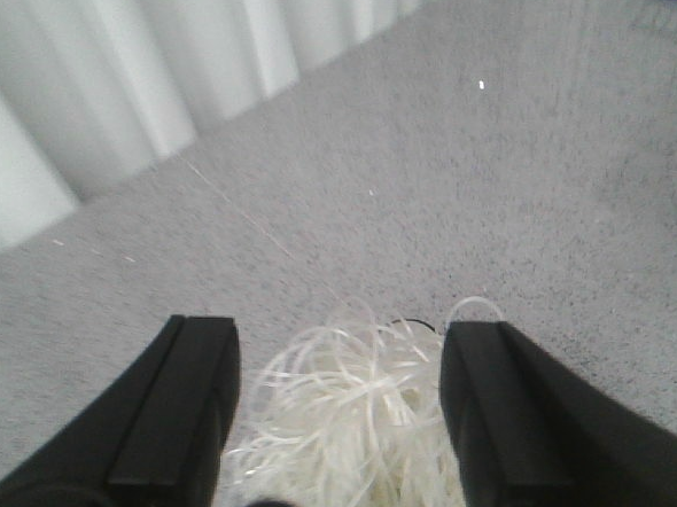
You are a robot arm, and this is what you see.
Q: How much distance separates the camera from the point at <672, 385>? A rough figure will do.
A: 0.33 meters
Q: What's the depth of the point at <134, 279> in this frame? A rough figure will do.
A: 0.45 meters
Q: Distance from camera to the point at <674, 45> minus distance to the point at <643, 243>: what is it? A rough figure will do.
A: 0.15 meters
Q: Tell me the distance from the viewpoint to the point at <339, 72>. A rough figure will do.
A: 0.61 meters
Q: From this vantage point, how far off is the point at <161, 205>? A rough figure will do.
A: 0.51 meters
